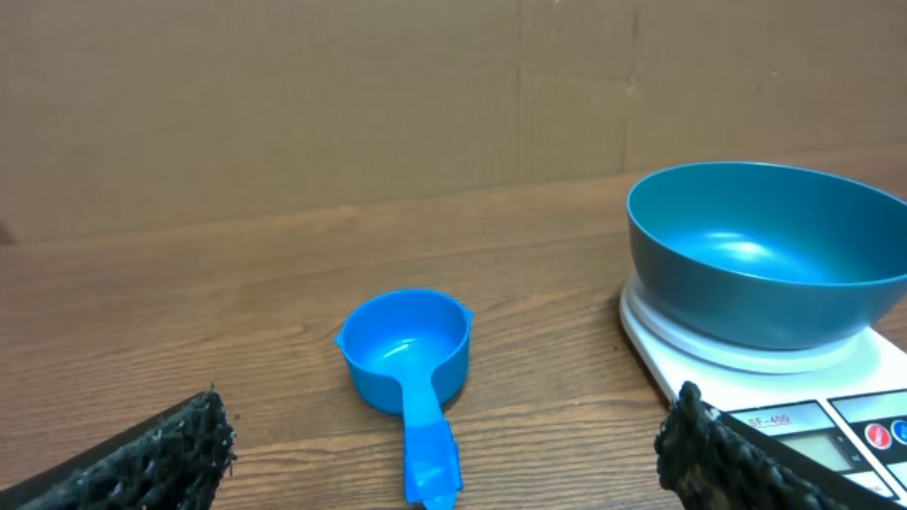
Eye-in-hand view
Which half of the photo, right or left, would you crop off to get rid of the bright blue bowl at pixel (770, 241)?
Right.
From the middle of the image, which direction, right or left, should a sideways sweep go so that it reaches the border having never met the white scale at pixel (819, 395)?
Left.
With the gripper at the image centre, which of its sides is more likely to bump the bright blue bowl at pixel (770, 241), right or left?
Right.
